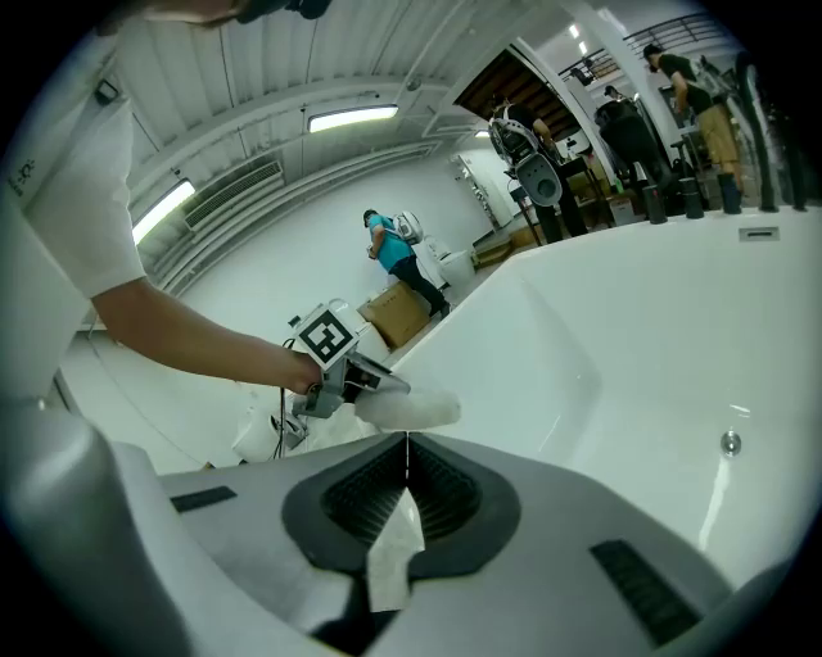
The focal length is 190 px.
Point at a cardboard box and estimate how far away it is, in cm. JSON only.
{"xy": [394, 313], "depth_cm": 218.1}
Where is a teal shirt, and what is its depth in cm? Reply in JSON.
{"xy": [394, 249], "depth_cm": 195.5}
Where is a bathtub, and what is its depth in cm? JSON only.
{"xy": [555, 389], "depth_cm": 52.3}
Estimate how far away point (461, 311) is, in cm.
52.7
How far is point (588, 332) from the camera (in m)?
0.47
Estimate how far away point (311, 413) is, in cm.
25.3
